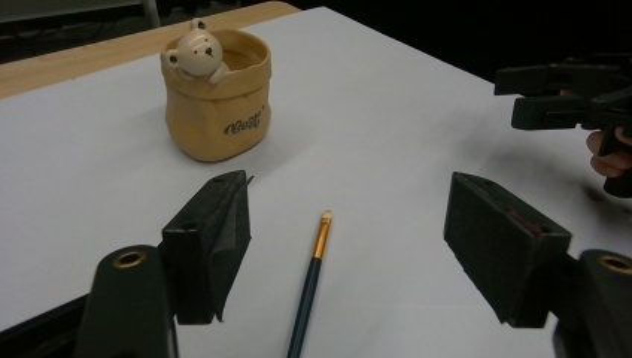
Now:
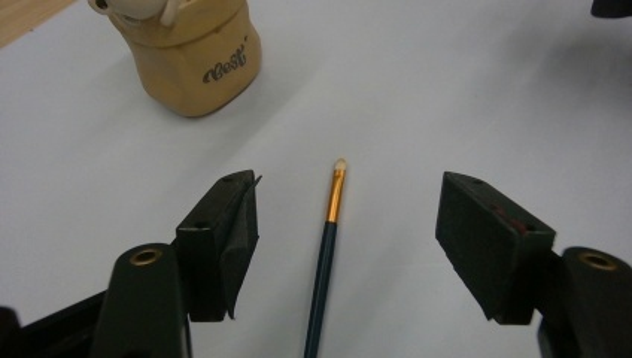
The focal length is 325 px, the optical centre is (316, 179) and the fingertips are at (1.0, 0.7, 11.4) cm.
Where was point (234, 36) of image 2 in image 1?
[256, 103]
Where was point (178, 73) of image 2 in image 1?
[206, 121]
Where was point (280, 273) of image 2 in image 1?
[267, 298]
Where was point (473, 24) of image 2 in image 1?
[435, 128]
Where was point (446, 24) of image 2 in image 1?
[416, 125]
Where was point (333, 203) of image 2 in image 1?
[319, 244]
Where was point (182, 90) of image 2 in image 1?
[205, 136]
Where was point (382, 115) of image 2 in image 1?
[363, 182]
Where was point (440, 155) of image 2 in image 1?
[410, 217]
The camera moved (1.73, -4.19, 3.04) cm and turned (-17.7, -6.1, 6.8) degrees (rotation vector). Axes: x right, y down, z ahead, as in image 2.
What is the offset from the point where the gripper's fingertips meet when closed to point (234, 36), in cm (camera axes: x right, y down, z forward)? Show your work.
Match in image 1: (256, 103)
Lens distortion: small
Corrected for the turn = (256, 103) rotated by (17.7, 6.1, -6.8) degrees = (270, -6)
Parallax in y = -6 - 36 = -42 px
Pixels from centre = -6 - 179 = -185 px
Depth = (focal length × move down - pixels from centre × move ahead) / parallax = (325 × (-4.19) - (-185) × 3.04) / (-42) = (-1361.75 - (-562.4)) / (-42) = -799.35 / (-42) = 19.0 cm
Right of the camera = (x - centre x) × depth / focal length = (234 - 316) × 19.0 / 325 = -4.8 cm
Down from the camera = (y - centre y) × depth / focal length = (36 - 179) × 19.0 / 325 = -8.4 cm
From the fingertips = (right, down, depth) - fingertips = (-4.8, -8.4, 19.0) - (1.0, 0.7, 11.4) = (-5.8, -9.1, 7.6) cm
Between the fingers? no
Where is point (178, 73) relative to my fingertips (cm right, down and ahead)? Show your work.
Match in image 1: (206, 121)
Lens distortion: small
Corrected for the turn = (206, 121) rotated by (17.7, 6.1, -6.8) degrees = (222, 25)
Parallax in y = 25 - 73 = -48 px
Pixels from centre = 25 - 179 = -154 px
Depth = (focal length × move down - pixels from centre × move ahead) / parallax = (325 × (-4.19) - (-154) × 3.04) / (-48) = (-1361.75 - (-468.16)) / (-48) = -893.59 / (-48) = 18.6 cm
Right of the camera = (x - centre x) × depth / focal length = (178 - 316) × 18.6 / 325 = -7.9 cm
Down from the camera = (y - centre y) × depth / focal length = (73 - 179) × 18.6 / 325 = -6.1 cm
From the fingertips = (right, down, depth) - fingertips = (-7.9, -6.1, 18.6) - (1.0, 0.7, 11.4) = (-8.9, -6.8, 7.2) cm
Between the fingers? no
